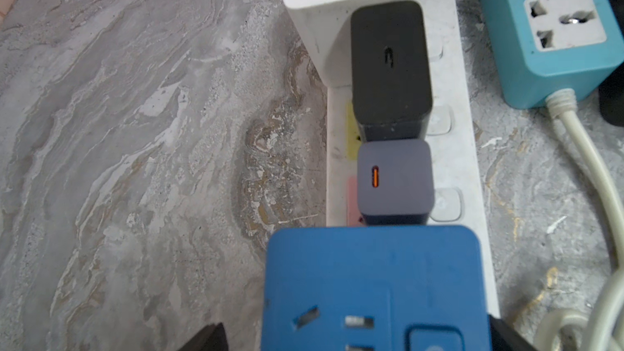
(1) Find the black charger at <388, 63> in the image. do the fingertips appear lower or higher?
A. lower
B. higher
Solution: A
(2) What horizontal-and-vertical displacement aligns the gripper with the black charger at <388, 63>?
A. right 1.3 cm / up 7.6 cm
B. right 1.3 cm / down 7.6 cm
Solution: A
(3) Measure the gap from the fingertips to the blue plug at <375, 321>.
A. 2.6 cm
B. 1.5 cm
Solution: A
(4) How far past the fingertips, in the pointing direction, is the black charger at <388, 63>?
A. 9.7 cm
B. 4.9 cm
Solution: B
